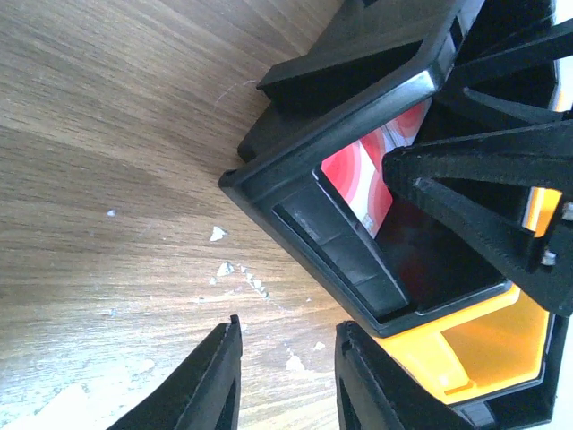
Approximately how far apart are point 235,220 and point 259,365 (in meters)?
0.068

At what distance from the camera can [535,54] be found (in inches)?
5.72

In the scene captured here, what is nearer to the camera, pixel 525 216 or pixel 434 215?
pixel 434 215

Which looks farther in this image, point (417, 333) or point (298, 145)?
point (417, 333)

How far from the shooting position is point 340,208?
11.9 cm

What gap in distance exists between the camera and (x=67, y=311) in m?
0.103

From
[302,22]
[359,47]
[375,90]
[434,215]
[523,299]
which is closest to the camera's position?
[375,90]

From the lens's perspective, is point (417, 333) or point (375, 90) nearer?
point (375, 90)

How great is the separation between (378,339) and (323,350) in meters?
0.033

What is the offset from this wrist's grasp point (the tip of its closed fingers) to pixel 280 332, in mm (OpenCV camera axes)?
(-3, 20, 72)

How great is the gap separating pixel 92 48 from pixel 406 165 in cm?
11.1

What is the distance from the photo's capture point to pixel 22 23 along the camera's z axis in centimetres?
9.1

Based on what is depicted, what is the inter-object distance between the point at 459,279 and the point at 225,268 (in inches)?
4.32

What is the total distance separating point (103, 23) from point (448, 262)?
0.564 ft

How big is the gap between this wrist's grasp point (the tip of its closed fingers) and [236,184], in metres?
0.048

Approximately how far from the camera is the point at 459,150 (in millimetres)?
114

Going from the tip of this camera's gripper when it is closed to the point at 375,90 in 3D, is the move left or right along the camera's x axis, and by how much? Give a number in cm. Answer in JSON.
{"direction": "right", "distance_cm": 2.3}

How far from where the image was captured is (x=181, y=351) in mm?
131

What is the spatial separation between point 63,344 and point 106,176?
0.052 metres

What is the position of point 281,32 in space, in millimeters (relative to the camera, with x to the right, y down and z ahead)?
(-2, -81, 153)

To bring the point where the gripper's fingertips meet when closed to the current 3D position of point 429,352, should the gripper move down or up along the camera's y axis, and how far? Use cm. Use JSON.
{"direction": "down", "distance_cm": 3.8}

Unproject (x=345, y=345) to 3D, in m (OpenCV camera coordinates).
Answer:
(0.014, 0.030, 0.084)

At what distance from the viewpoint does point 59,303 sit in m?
0.102

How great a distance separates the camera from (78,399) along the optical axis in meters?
0.107

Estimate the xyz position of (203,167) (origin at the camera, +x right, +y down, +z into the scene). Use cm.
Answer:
(-3.0, -1.9, 13.1)

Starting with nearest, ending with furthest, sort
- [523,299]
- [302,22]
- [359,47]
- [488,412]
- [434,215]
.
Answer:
[359,47] < [434,215] < [302,22] < [523,299] < [488,412]

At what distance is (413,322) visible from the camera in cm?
16.7
